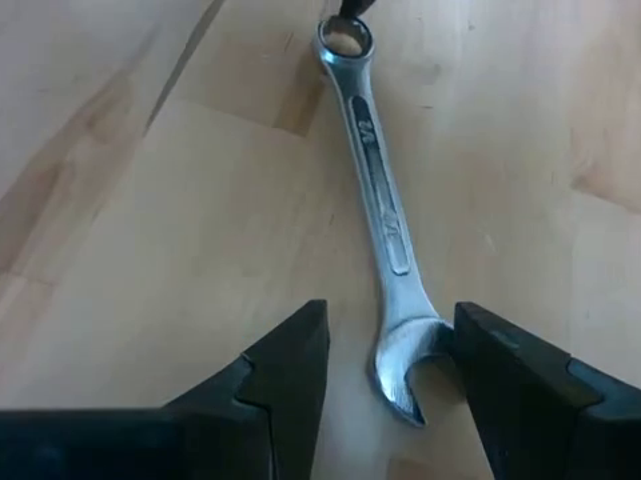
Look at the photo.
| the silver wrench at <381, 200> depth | 4.1in |
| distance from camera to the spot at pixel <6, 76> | 4.4in |
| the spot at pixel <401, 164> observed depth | 4.4in |
